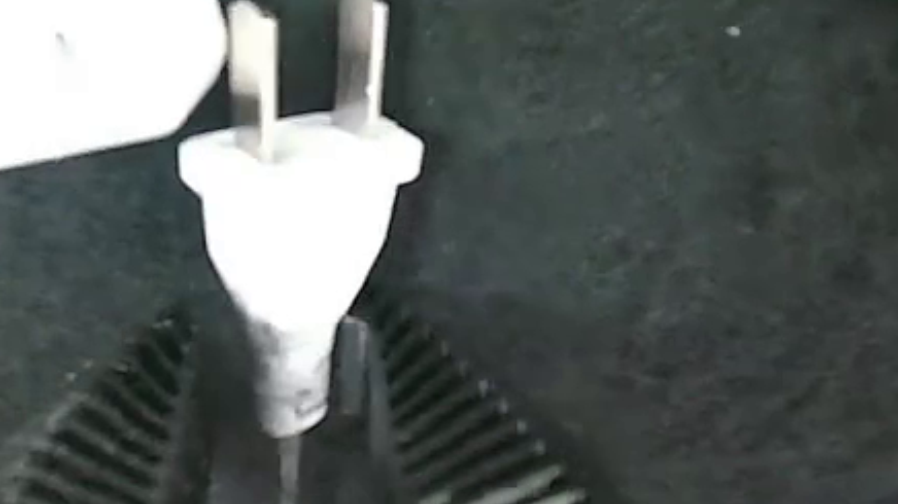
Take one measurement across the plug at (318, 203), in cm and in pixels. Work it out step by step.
Physical size ~ 2.4 cm
Opposite edges: (205, 234), (416, 178)
Size in pixels = sqrt((416 - 205)**2 + (234 - 178)**2) = 218 px
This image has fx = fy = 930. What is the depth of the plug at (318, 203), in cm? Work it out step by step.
Depth = focal length * physical size / size in pixels = 930 * 2.4 / 218 = 10.2 cm
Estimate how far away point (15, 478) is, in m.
0.09
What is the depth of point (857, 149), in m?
0.10
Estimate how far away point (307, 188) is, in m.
0.10
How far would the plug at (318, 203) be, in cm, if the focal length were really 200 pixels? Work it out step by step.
Depth = focal length * physical size / size in pixels = 200 * 2.4 / 218 = 2.2 cm
